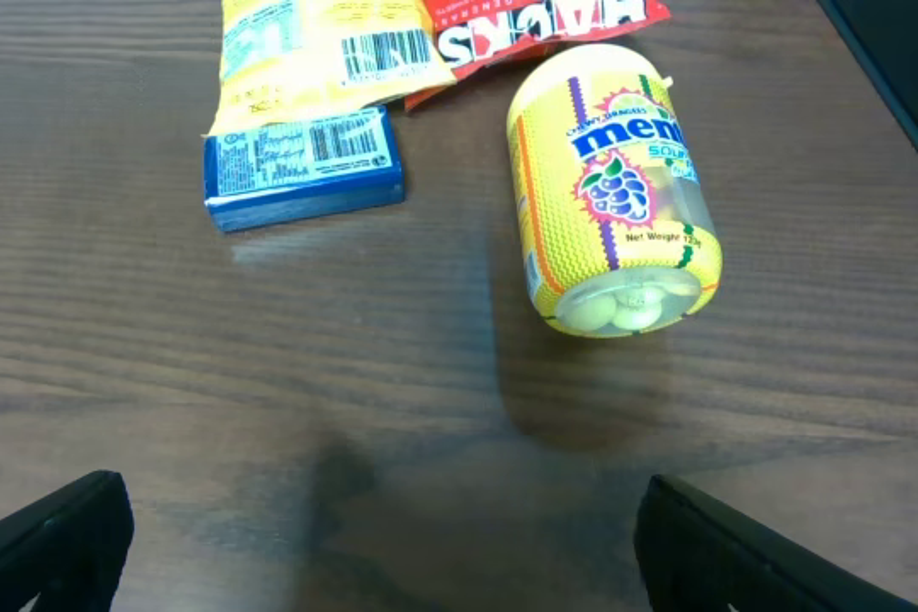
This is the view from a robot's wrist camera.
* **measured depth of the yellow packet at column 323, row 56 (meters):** 0.235
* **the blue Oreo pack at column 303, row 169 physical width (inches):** 1.5
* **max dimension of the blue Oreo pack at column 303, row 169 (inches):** 3.0
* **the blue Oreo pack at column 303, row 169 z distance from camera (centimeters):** 21.4
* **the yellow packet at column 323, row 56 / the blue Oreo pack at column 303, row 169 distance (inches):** 2.3
